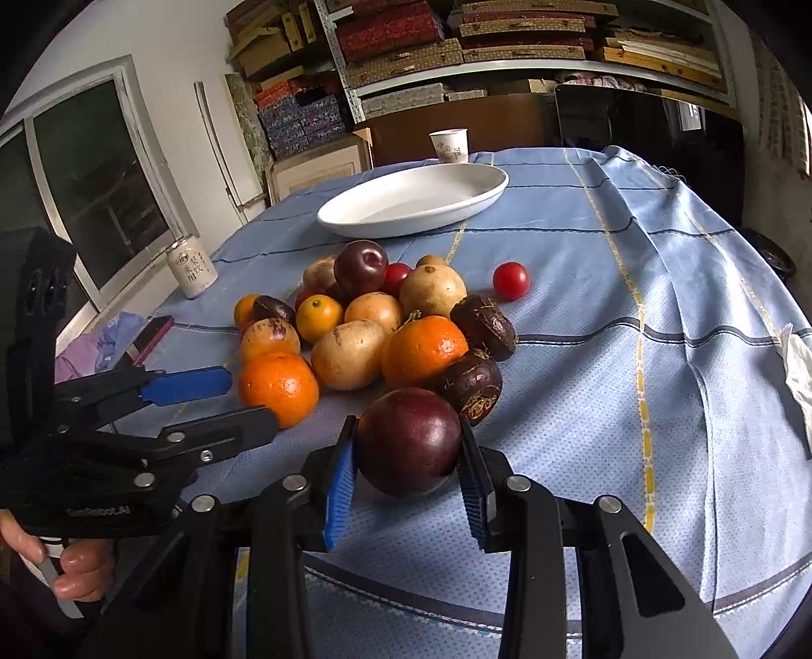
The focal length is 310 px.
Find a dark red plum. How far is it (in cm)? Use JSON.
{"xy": [409, 440], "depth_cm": 9.5}
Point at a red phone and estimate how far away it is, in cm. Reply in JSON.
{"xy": [153, 332], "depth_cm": 34.4}
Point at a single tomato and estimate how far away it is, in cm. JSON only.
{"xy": [511, 280], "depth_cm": 20.5}
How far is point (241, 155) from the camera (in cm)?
129.9
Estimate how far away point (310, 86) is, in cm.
126.1
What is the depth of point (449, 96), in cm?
106.8
